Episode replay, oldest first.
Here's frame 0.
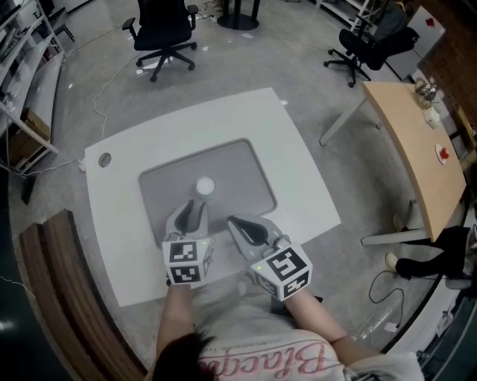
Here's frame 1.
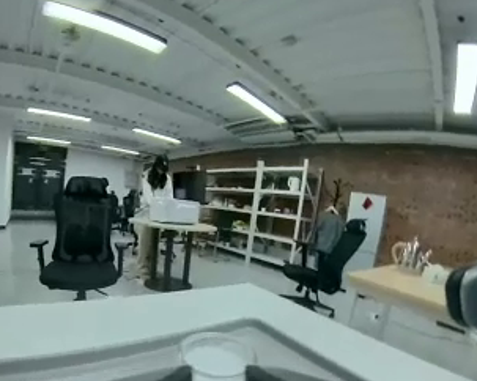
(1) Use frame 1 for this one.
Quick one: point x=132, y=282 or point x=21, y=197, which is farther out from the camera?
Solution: point x=21, y=197
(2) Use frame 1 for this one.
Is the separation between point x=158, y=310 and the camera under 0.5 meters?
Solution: yes
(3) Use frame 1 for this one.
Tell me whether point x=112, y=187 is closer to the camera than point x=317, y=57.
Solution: no
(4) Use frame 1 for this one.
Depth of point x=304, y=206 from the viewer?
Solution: approximately 3.34 meters
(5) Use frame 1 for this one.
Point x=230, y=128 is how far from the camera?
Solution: approximately 3.92 meters
